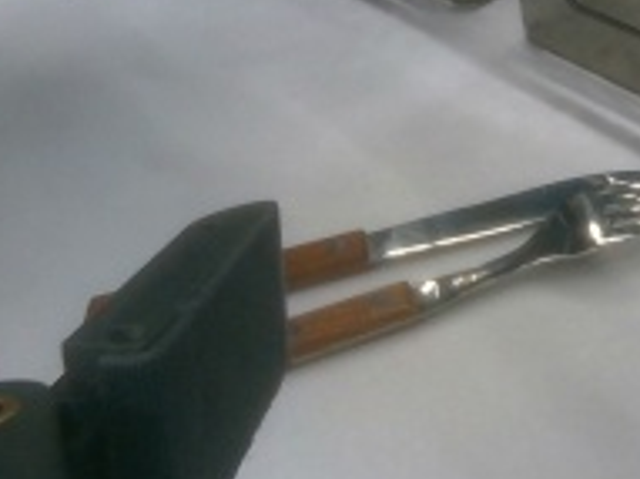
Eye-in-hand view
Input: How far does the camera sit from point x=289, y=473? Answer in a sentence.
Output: Point x=289, y=473 sits about 213 millimeters away.
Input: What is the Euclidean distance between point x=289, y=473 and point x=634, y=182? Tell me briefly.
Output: Approximately 140 millimeters.
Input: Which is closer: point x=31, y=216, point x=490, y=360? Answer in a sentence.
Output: Point x=490, y=360 is closest.
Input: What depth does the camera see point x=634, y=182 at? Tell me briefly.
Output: Roughly 227 millimeters from the viewpoint.
